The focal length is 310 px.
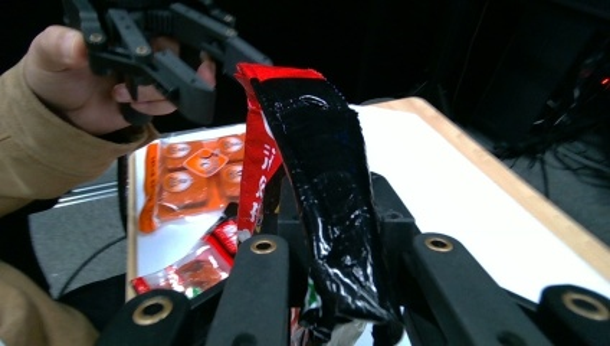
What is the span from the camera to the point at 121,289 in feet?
1.403

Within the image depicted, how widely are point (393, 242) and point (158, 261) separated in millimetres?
348

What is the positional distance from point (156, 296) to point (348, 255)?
41 millimetres

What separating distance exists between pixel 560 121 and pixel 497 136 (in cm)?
33.8

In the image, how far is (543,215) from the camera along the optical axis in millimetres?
453

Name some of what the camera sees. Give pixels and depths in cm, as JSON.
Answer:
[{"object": "packet", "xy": [310, 157], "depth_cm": 8.9}]

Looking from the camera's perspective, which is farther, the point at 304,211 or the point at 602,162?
the point at 602,162

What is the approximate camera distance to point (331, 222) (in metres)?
0.077

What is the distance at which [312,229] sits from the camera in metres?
0.075

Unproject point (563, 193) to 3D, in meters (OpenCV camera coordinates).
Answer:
(1.191, 0.097, 1.427)

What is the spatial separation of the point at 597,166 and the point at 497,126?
552 mm

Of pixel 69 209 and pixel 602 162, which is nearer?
pixel 69 209

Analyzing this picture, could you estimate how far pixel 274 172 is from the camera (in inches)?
6.04

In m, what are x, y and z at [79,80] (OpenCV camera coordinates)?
(-0.173, -0.071, 0.238)

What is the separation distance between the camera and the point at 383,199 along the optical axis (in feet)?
0.294

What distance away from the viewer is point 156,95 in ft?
0.761

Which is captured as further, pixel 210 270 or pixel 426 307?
pixel 210 270

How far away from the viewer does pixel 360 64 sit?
1.420 metres
